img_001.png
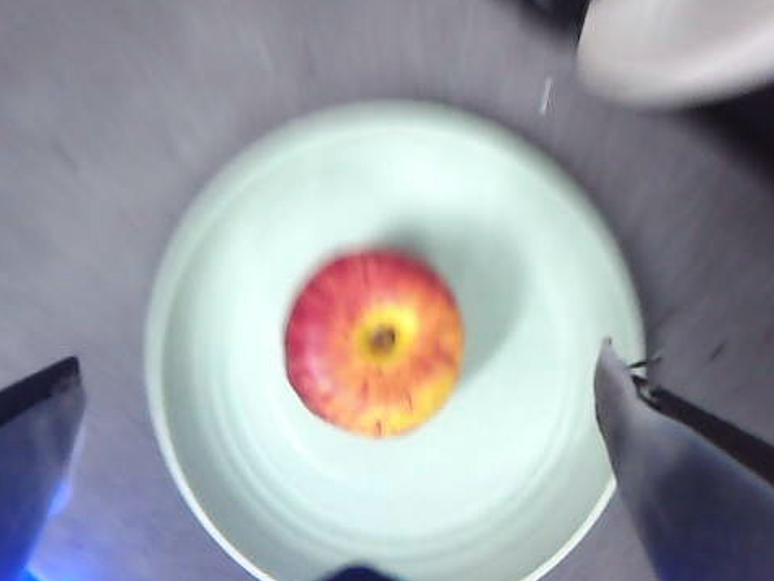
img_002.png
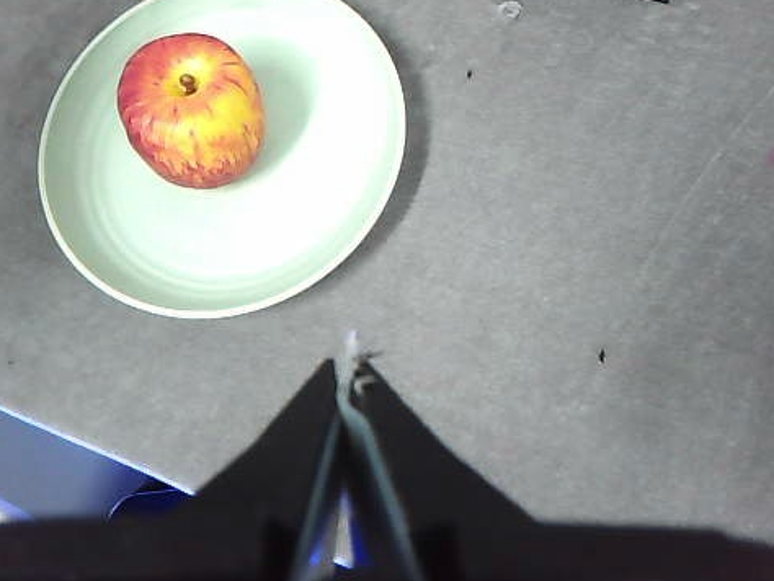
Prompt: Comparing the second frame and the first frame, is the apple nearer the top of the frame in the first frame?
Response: no

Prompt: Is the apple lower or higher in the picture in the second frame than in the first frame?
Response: higher

